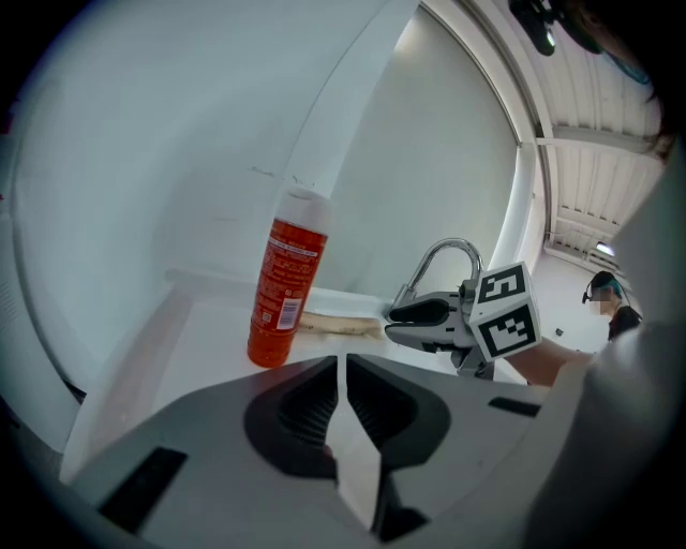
Measured from the camera, the closer of the chrome faucet at pixel column 421, row 264 and the orange spray bottle at pixel column 286, row 284 is the orange spray bottle.
Taking depth into account, the spot at pixel column 414, row 138 and the chrome faucet at pixel column 421, row 264 are 48.3 cm apart.
The camera depth at the spot at pixel column 220, row 146 is 18.4 cm.
